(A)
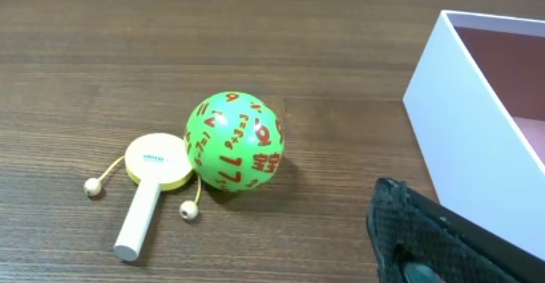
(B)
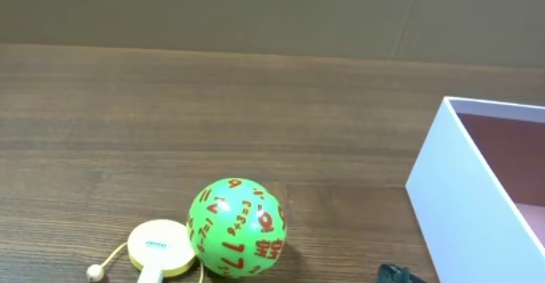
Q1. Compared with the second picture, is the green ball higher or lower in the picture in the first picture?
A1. higher

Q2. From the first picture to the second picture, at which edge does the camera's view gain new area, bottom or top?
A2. top

